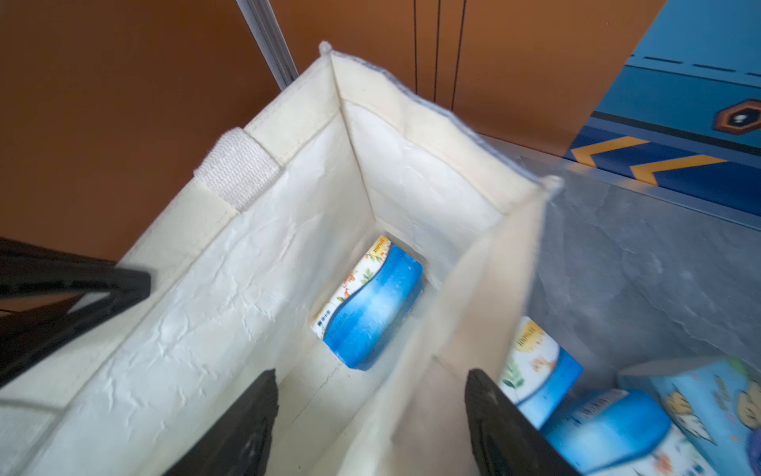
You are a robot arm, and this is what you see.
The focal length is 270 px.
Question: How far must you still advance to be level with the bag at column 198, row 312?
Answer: ~8.3 cm.

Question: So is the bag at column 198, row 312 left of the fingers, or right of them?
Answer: Left.

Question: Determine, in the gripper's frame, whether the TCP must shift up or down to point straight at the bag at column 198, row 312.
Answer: Down.

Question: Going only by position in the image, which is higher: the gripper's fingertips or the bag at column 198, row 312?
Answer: The bag at column 198, row 312.

